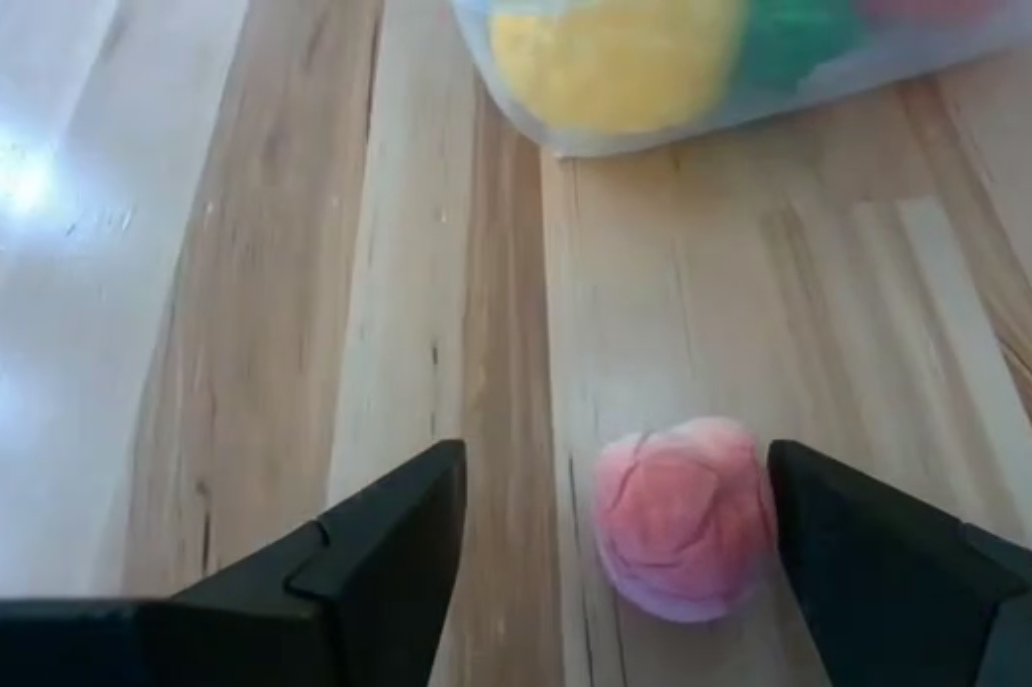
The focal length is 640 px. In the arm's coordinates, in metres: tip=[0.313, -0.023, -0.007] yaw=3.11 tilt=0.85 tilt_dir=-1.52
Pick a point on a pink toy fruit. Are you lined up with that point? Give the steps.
Pink toy fruit: pixel (686, 519)
Going straight down, the gripper lands at: (631, 474)
Gap right in the image ≈ 0.007 m
Gap up in the image ≈ -0.012 m
Image right, in the arm's axes = (cos(yaw), sin(yaw)) = (cos(3.11), sin(3.11)) = (-1.000, 0.032)
Image up, in the arm's axes = (-sin(yaw), cos(yaw)) = (-0.032, -1.000)
Move = gap right × image right + gap up × image up = 0.007 × (-1.000, 0.032) + (-0.012) × (-0.032, -1.000) = (-0.007, 0.012) m
New position = tip + move = (0.313, -0.023) + (-0.007, 0.012) = (0.306, -0.011) m
Distance to move = √((-0.007)² + 0.012²) = 0.014 m
Lined up (within 0.02 m)? 0.014 < 0.02, so yes
